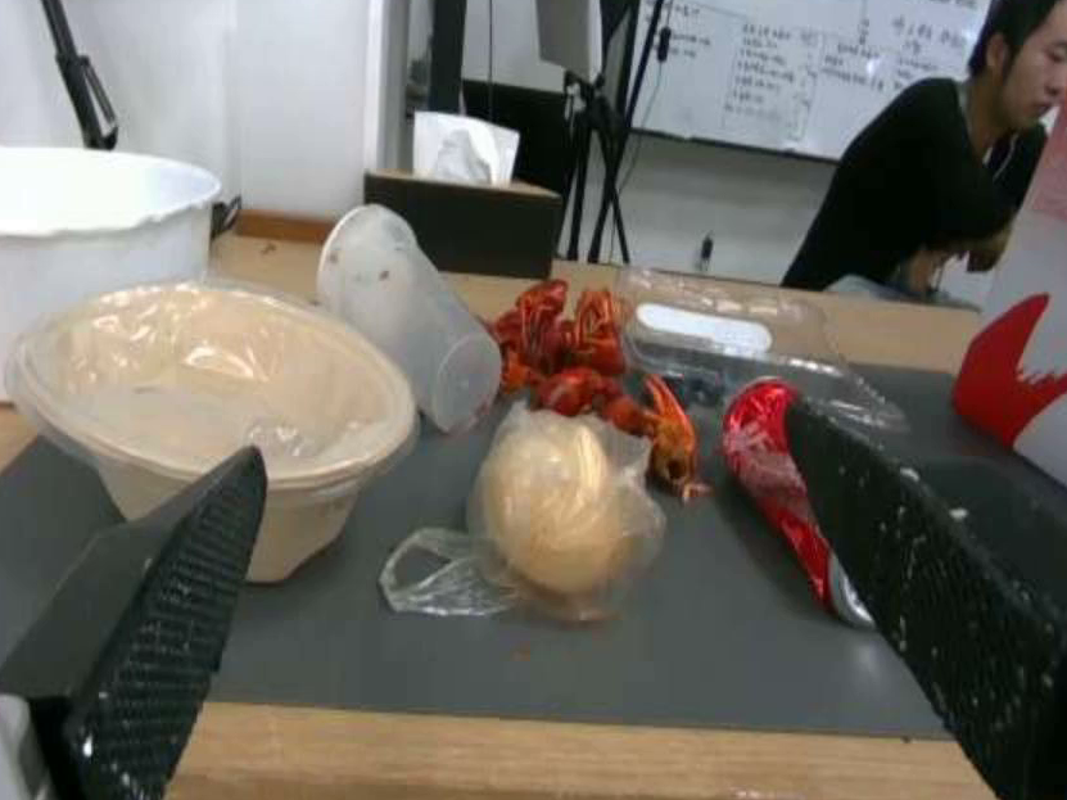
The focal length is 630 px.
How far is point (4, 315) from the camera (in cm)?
35.5
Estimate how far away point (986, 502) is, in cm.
8.3
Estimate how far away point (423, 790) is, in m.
0.217
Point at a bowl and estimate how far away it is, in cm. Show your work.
Pixel: (154, 379)
Endpoints: (121, 509), (291, 299)
Size in the image = sqrt((291 - 121)^2 + (509 - 299)^2) = 270 px
Physical size ≈ 13.3 cm
Depth = focal length * physical size / size in the image = 630 * 13.3 / 270 = 31.0 cm
